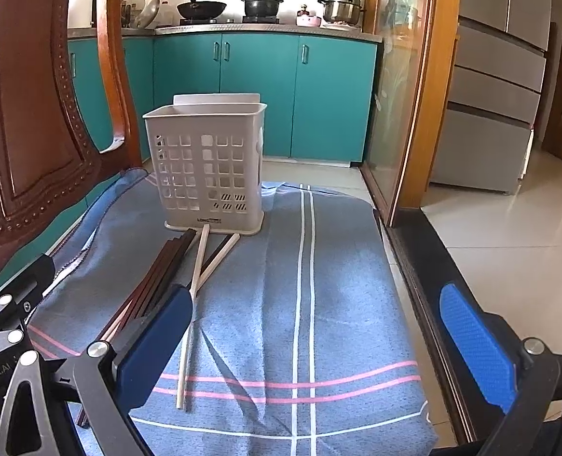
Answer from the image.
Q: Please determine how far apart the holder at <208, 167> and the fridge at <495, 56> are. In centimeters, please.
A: About 155.1 cm apart.
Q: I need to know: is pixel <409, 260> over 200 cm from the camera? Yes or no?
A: No.
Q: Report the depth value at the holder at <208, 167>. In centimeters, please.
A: 32.3 cm from the camera.
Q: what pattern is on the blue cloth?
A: It has pink and white stripes running across it.
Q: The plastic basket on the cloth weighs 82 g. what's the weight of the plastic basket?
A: 82 g
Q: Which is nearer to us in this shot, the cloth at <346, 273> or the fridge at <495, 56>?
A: The closer one is the cloth.
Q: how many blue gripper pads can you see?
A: There are two blue gripper pads.
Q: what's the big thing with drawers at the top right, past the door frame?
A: a grey fridge
